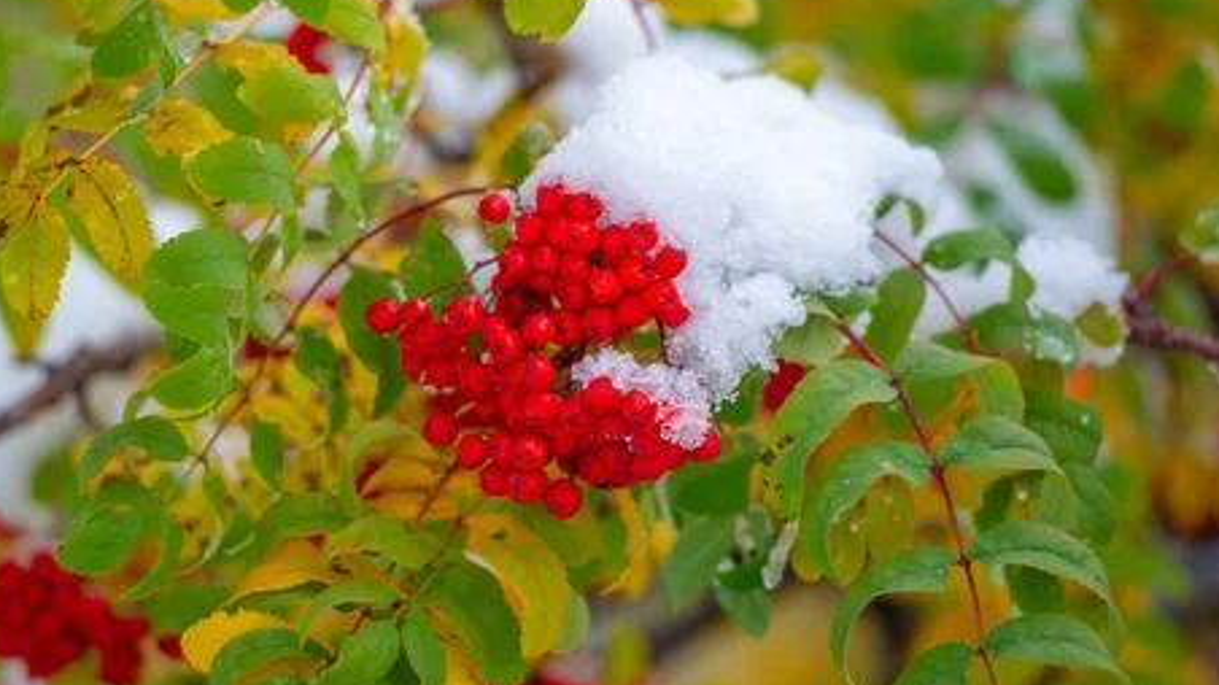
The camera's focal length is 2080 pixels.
What is the length of the yellow leaf at [524, 578] at its widest or tallest, whichever is longer (inches)?
Answer: ~1.4 in
the white snow cap at [740, 195] how wide
(in inches)
Answer: ~3.2 in
How far away from the viewer does the white snow cap at [740, 195] sit (inches)?
Answer: ~20.5 in
Find the true width of the small red berry cluster at [543, 349]. (in inches)
Answer: ~3.4 in
Width across the yellow leaf at [524, 578], please. (in inches)
Answer: ~0.6 in
